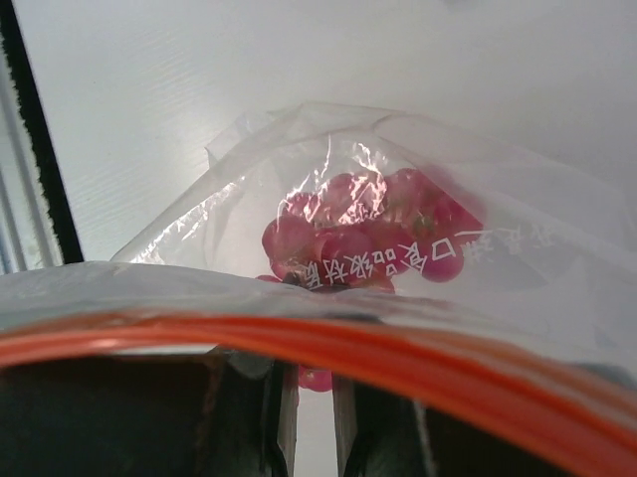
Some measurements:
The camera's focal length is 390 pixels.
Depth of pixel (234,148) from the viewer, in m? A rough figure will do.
about 0.28 meters
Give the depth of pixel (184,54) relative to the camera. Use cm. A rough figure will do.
about 29 centimeters
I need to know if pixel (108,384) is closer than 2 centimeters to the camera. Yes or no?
no
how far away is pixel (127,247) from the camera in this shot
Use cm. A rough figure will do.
about 31 centimeters
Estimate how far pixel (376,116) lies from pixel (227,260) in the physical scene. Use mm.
about 146 millimeters
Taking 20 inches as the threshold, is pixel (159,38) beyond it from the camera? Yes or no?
no
